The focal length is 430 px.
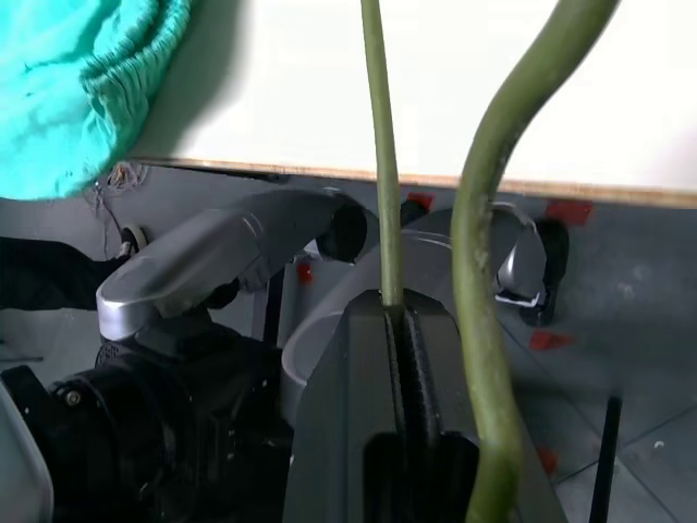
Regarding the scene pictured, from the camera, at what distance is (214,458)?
25.8 centimetres

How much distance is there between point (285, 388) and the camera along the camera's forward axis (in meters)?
0.263

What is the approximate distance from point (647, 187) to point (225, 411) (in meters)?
0.243

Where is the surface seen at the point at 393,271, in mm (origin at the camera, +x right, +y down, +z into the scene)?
(9, 2, 85)

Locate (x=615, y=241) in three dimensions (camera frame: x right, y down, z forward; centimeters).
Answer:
(44.0, -3.7, 69.4)

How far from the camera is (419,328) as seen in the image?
0.242ft

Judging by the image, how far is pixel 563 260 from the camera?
0.722 m

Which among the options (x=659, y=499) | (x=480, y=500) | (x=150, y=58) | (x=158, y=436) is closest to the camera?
(x=480, y=500)

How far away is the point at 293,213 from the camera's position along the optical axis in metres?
0.497

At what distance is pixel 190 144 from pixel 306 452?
16.0cm

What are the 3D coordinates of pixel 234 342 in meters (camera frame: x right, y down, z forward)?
(-0.079, 0.056, 0.302)

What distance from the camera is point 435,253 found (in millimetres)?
308

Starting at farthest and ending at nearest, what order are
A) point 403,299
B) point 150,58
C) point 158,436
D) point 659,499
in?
point 659,499, point 158,436, point 150,58, point 403,299

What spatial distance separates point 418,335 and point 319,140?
99mm

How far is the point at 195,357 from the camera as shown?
27.5 centimetres

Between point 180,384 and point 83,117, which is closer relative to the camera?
point 83,117

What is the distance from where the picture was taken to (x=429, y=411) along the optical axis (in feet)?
0.200

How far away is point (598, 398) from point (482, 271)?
818 millimetres

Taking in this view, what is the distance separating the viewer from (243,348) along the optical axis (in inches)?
11.75

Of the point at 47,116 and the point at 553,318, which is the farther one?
the point at 553,318

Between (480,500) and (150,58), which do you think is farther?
(150,58)

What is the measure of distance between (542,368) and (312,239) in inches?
20.28

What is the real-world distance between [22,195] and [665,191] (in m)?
0.277
